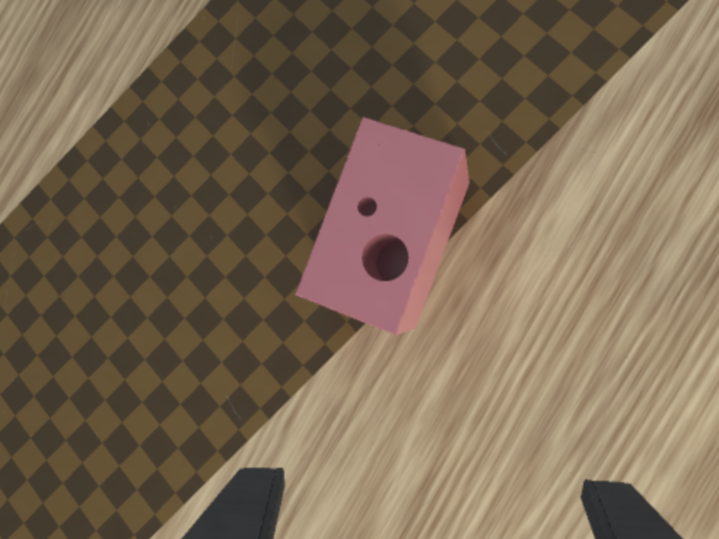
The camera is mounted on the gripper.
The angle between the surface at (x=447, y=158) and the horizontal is 0 degrees.
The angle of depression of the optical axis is 77 degrees.
